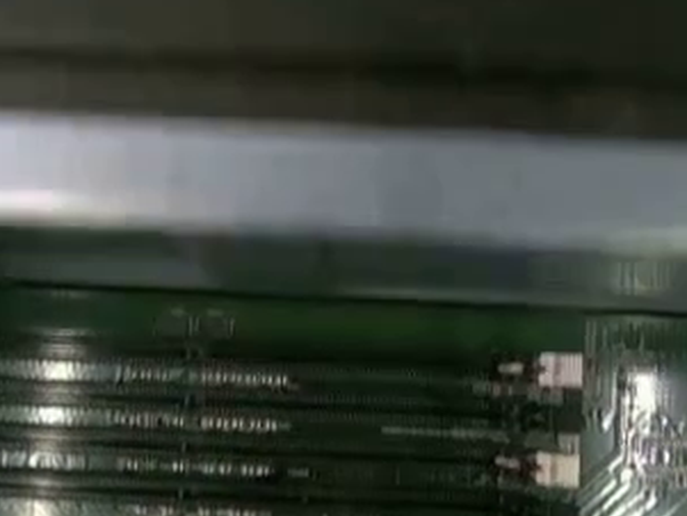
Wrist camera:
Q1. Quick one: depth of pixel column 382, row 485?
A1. 199 mm

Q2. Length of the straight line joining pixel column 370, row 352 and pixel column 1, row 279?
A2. 85 mm

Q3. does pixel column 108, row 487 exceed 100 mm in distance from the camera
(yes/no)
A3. yes

